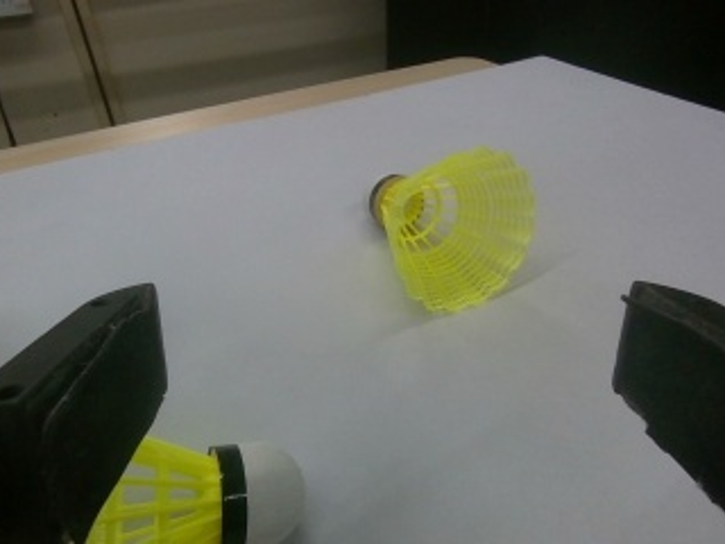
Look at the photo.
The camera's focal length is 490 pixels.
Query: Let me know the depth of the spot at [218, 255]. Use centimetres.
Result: About 23.1 centimetres.
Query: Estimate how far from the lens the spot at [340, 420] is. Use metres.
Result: It's about 0.162 metres away.
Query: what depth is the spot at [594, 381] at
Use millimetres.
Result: Depth: 176 millimetres.
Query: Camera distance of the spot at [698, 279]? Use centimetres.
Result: The spot at [698, 279] sits about 22.0 centimetres away.
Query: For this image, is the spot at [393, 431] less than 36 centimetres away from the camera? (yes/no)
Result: Yes.
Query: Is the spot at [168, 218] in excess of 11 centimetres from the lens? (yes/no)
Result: Yes.
